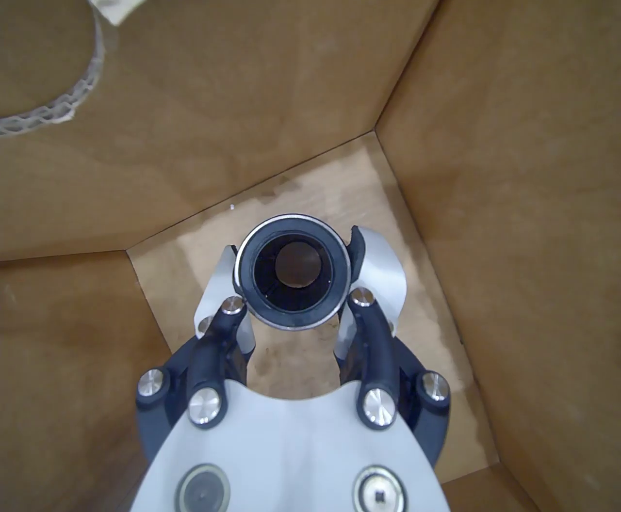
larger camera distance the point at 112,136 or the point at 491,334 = point at 491,334
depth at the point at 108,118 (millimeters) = 60
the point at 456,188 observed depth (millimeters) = 104
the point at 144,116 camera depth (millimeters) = 66
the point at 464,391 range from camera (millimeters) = 166
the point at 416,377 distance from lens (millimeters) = 71
